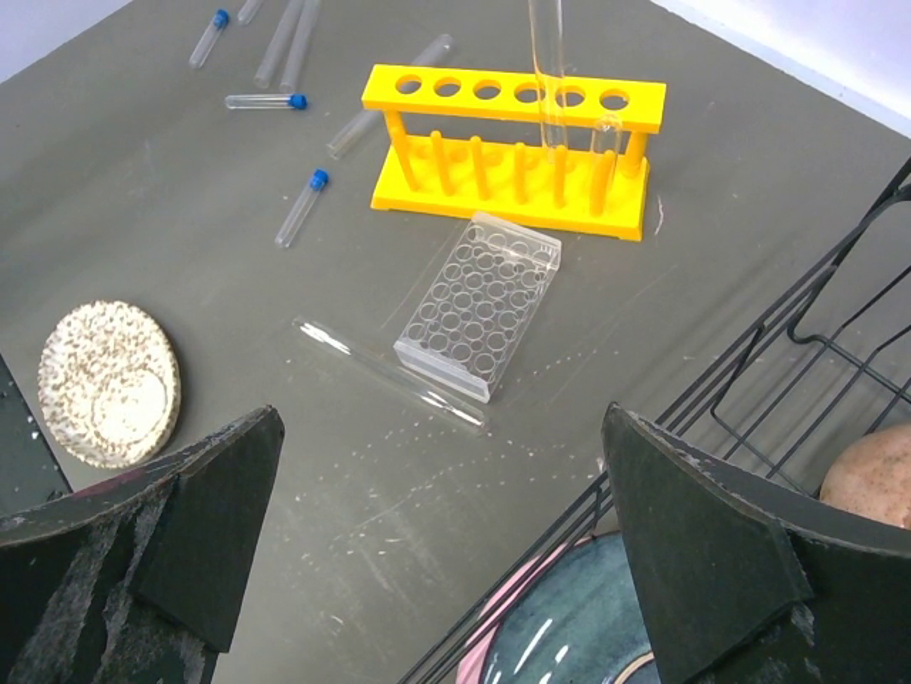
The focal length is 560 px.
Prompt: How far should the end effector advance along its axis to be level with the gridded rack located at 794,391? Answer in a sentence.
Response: For the fingertips to be even with the gridded rack located at 794,391, the arm must advance 14.9 cm.

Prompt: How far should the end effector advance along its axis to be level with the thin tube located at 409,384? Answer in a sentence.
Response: For the fingertips to be even with the thin tube located at 409,384, the arm must advance 17.7 cm.

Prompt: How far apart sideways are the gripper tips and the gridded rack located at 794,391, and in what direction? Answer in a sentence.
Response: With respect to the gripper tips, the lateral displacement of the gridded rack located at 794,391 is 24.7 cm to the right.

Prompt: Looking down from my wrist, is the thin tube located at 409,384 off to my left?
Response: yes

